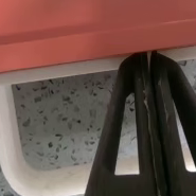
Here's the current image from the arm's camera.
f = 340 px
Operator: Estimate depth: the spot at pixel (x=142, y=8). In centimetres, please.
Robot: 10.5
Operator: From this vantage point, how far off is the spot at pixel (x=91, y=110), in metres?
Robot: 0.182
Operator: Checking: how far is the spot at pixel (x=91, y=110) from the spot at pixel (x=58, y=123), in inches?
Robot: 0.7
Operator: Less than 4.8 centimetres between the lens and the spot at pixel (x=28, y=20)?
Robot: No
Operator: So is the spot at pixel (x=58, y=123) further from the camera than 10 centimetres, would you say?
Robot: Yes
